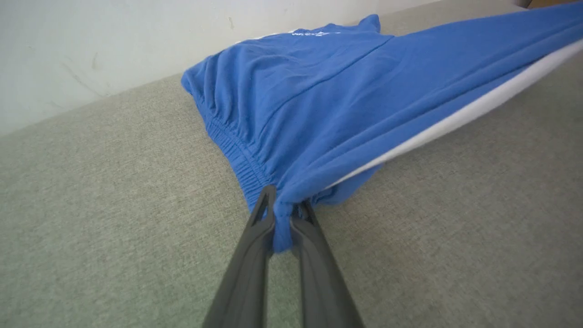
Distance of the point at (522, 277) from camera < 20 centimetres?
Yes
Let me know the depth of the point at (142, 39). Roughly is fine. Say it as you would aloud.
Thirty-five centimetres
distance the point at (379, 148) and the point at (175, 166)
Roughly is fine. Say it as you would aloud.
Sixteen centimetres
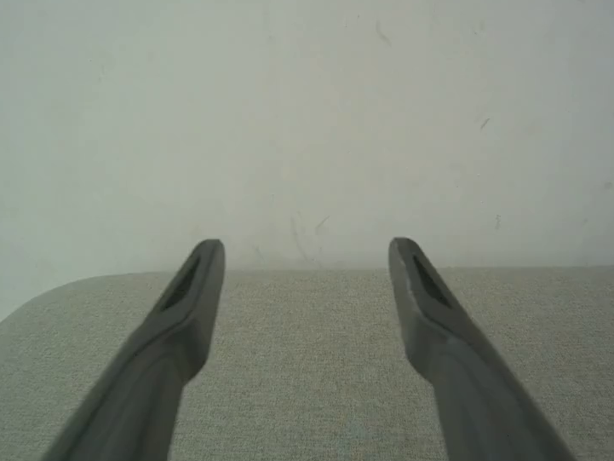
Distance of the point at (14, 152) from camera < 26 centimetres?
No
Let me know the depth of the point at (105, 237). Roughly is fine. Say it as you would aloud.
Sixty-three centimetres
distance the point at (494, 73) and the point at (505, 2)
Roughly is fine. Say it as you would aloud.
Seven centimetres
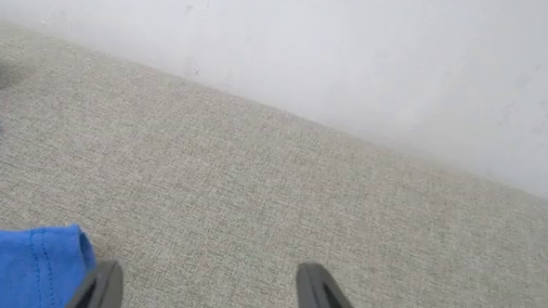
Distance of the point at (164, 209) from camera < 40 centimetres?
Yes
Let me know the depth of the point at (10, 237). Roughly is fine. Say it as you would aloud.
Nineteen centimetres
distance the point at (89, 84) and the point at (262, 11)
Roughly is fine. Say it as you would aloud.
Seventeen centimetres
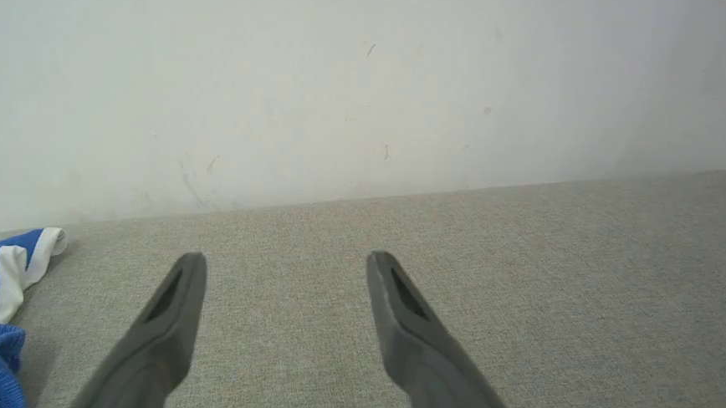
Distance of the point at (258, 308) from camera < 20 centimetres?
No
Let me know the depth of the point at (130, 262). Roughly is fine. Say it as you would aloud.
Thirty-four centimetres
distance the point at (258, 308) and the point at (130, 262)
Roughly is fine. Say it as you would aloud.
Fourteen centimetres
